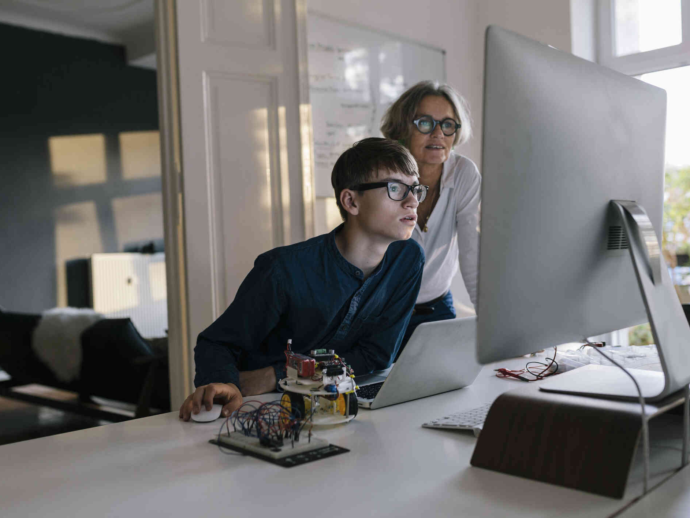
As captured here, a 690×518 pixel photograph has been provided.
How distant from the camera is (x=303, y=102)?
278 centimetres

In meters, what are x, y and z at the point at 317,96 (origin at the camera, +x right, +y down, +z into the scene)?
(-0.13, -0.77, 3.02)

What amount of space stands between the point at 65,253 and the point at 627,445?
20.2 feet

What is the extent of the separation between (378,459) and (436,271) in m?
1.25

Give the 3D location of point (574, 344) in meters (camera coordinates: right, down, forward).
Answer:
(0.79, 0.29, 2.18)

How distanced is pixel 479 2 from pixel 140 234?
422 cm

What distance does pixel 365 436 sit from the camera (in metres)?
0.98

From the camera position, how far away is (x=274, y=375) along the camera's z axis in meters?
1.33

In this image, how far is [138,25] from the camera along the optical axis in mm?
6039

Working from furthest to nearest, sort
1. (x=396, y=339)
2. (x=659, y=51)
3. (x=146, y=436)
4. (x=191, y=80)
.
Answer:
(x=659, y=51)
(x=191, y=80)
(x=396, y=339)
(x=146, y=436)

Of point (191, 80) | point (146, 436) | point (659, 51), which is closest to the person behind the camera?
point (146, 436)

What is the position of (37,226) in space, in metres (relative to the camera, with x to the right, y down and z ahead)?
(-2.83, -0.29, 5.90)

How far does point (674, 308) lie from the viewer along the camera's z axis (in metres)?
0.88

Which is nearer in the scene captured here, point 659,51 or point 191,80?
point 191,80

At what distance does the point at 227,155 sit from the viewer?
8.36 ft

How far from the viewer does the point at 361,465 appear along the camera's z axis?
0.85 m

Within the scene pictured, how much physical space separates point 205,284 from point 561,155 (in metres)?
1.89

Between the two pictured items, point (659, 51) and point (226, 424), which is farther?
point (659, 51)

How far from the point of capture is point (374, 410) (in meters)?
1.14

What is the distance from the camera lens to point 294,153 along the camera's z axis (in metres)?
2.75

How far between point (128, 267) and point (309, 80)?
4.05 metres

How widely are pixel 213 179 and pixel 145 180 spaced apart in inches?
177

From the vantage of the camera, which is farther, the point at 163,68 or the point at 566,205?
the point at 163,68
